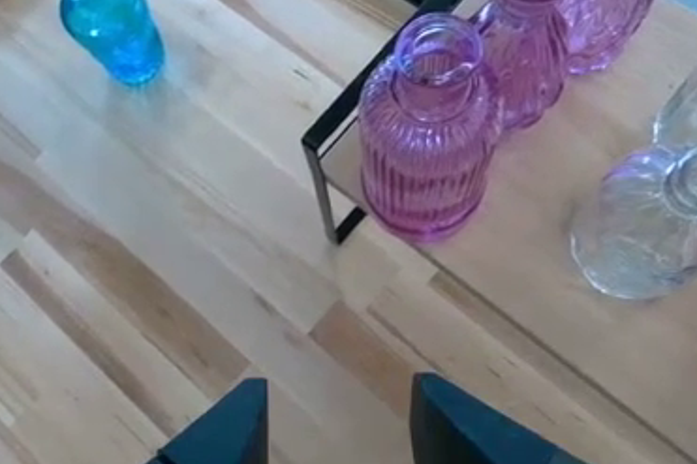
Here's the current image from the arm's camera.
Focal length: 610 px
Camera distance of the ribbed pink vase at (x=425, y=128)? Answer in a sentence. The camera's distance to the ribbed pink vase at (x=425, y=128) comes out to 232mm.
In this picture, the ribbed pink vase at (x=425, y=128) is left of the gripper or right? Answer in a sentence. With the gripper as reference, the ribbed pink vase at (x=425, y=128) sits to the right.
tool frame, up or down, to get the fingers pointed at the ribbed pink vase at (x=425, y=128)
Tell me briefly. You'd move up.
